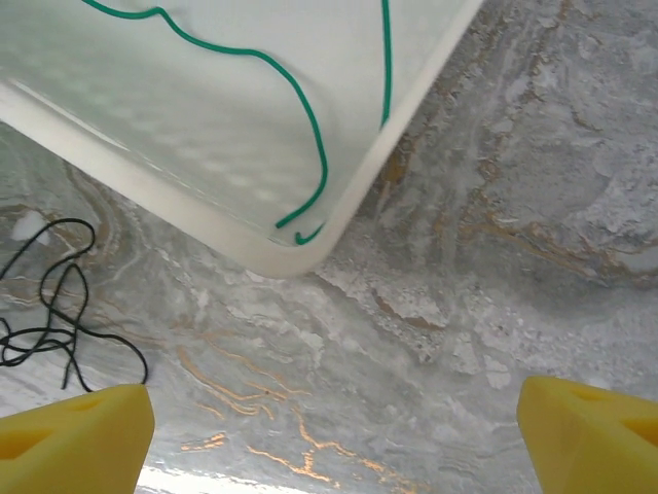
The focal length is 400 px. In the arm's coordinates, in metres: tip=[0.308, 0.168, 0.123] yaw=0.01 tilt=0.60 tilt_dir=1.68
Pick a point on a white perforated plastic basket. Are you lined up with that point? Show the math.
White perforated plastic basket: pixel (199, 134)
Going straight down, the gripper lands at: (349, 353)
Offset right in the picture ≈ -0.077 m
Offset up in the picture ≈ 0.116 m
Picture right, in the arm's axes = (cos(yaw), sin(yaw)) = (cos(0.01), sin(0.01)) = (1.000, 0.010)
Picture up, in the arm's axes = (-sin(yaw), cos(yaw)) = (-0.010, 1.000)
Move = offset right · picture right + offset up · picture up = -0.077 · (1.000, 0.010) + 0.116 · (-0.010, 1.000) = (-0.078, 0.115) m
Target = tip + move = (0.308, 0.168) + (-0.078, 0.115) = (0.230, 0.283) m
Length of the move = √((-0.078)² + 0.115²) = 0.139 m
Lined up (within 0.02 m)? 0.139 ≥ 0.02, so no
